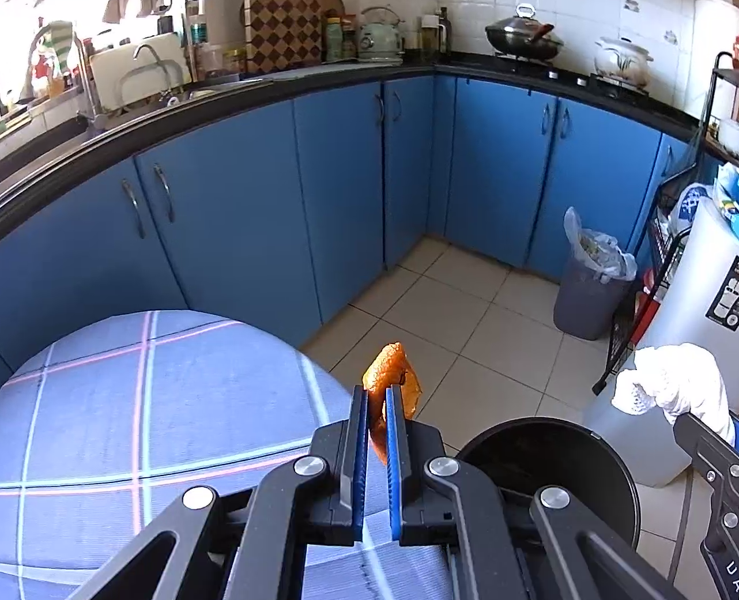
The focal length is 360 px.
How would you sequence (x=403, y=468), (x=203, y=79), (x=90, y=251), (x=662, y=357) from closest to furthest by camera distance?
(x=403, y=468) < (x=662, y=357) < (x=90, y=251) < (x=203, y=79)

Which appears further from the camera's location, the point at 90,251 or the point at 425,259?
the point at 425,259

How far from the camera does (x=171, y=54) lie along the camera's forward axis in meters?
0.737

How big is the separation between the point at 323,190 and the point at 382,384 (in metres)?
0.851

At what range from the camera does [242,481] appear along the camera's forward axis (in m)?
0.226

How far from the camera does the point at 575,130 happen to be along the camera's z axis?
0.943m

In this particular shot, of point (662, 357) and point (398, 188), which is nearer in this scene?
point (662, 357)

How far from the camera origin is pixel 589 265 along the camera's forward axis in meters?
0.944

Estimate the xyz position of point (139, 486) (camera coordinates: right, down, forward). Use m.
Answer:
(-0.187, 0.148, 0.214)

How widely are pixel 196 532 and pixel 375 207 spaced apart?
1141 mm

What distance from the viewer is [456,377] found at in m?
1.024

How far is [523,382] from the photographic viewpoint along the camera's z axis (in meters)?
0.994

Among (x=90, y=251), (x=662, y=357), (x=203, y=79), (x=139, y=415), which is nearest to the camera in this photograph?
(x=662, y=357)

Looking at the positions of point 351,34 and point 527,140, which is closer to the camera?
point 527,140

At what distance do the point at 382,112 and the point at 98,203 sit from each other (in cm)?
81.3

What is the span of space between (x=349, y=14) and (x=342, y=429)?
5.744 feet

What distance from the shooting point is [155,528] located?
5.0 centimetres

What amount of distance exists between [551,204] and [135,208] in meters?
1.259

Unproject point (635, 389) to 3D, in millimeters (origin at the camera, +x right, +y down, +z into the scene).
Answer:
(128, 42, 132)

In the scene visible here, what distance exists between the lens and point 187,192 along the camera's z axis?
575 mm

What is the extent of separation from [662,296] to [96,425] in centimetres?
105.9

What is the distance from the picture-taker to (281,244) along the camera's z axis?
848mm

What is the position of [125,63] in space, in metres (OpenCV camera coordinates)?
(-0.662, -0.649, 0.632)
